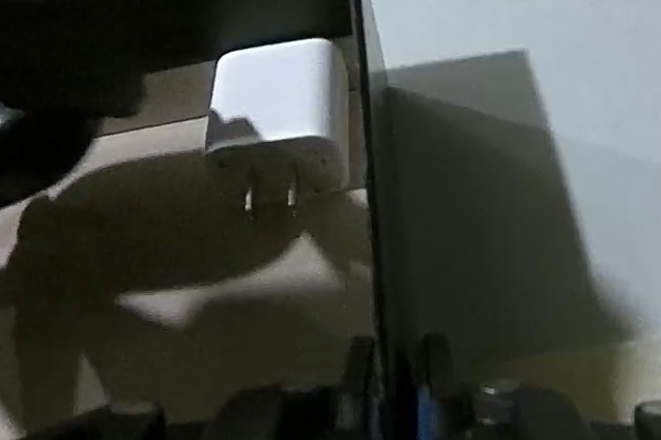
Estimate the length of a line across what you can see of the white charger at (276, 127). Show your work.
Actual size ~ 5.0 cm
Edges: (276, 44), (276, 203)
Size in pixels = 203 - 44 = 159 px
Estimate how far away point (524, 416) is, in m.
0.090
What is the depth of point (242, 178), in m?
0.225
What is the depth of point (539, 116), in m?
0.245
